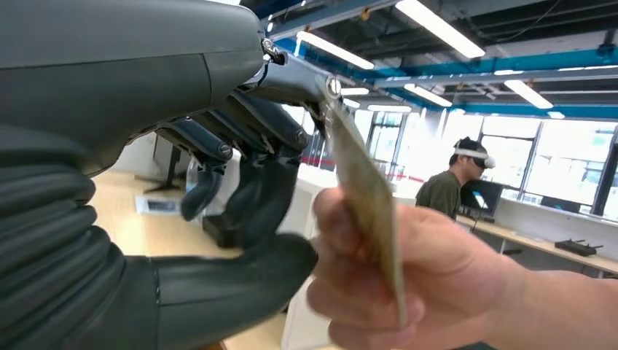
What's the distance from my viewpoint to the surface at (310, 321) (cm)? No need to be exact.
Approx. 44 cm.
